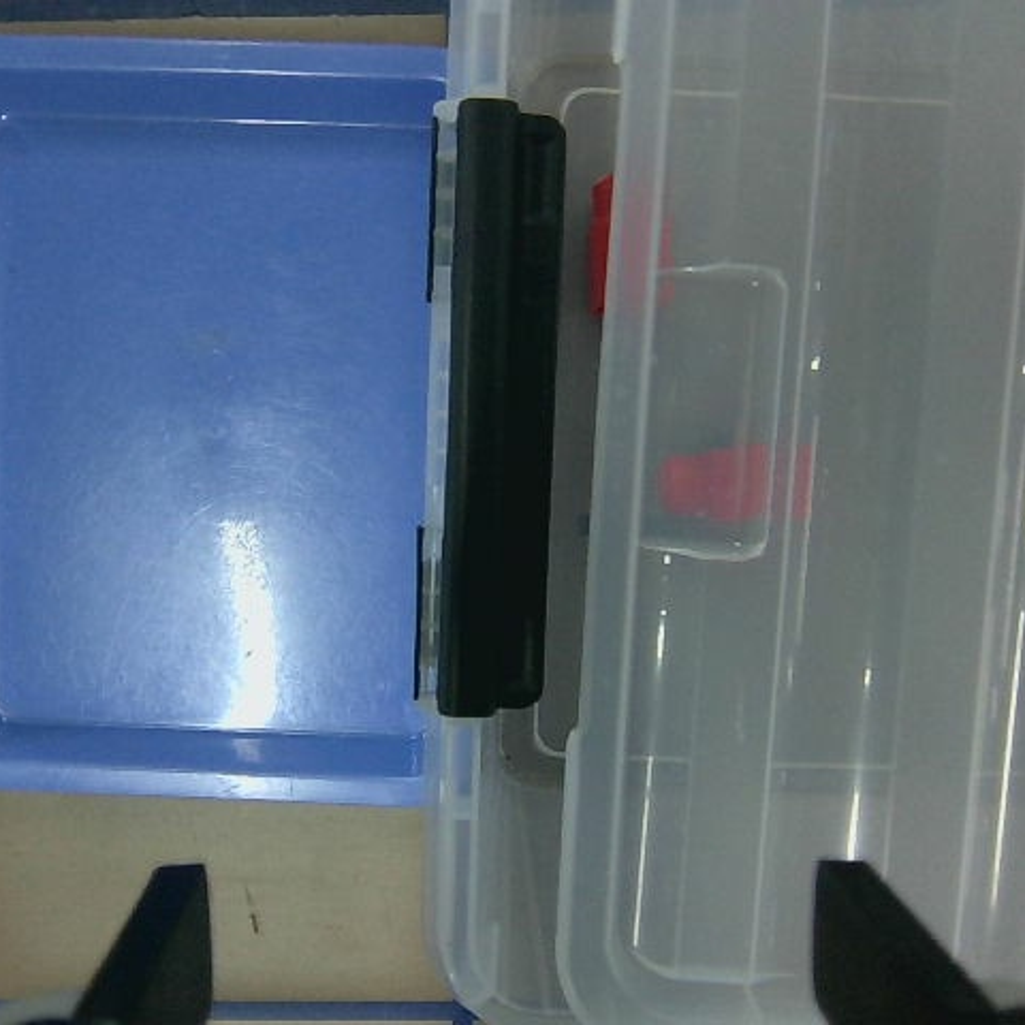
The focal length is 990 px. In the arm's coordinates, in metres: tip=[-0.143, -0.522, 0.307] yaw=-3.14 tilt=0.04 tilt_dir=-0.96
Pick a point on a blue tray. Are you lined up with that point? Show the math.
Blue tray: pixel (167, 235)
Going straight down, the gripper lands at: (493, 679)
Error right in the picture: about -0.144 m
Error up in the picture: about 0.166 m
Picture right, in the arm's axes = (cos(yaw), sin(yaw)) = (cos(-3.14), sin(-3.14)) = (-1.000, -0.002)
Picture up, in the arm's axes = (-sin(yaw), cos(yaw)) = (0.002, -1.000)
Move = error right * picture right + error up * picture up = -0.144 * (-1.000, -0.002) + 0.166 * (0.002, -1.000) = (0.144, -0.166) m
Target = tip + move = (-0.143, -0.522) + (0.144, -0.166) = (0.001, -0.688) m
Length of the move = sqrt(0.144^2 + (-0.166)^2) = 0.220 m
Lined up (within 0.02 m)? 0.220 >= 0.02, so no
